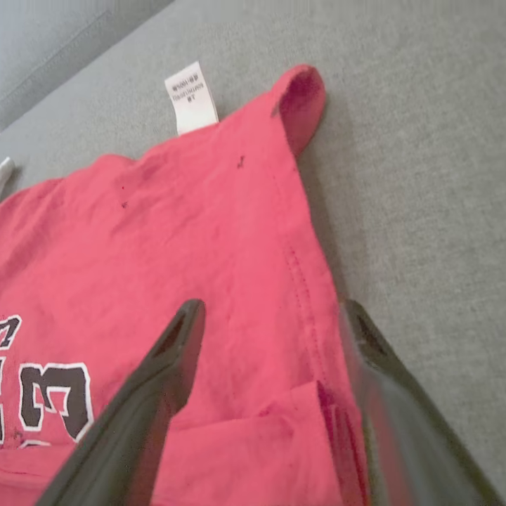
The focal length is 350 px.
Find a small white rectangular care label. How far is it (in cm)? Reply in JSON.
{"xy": [185, 85], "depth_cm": 19.3}
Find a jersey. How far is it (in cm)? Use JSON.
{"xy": [57, 271], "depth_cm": 22.5}
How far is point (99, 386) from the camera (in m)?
0.183
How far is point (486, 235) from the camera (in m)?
0.131
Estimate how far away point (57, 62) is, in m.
0.440
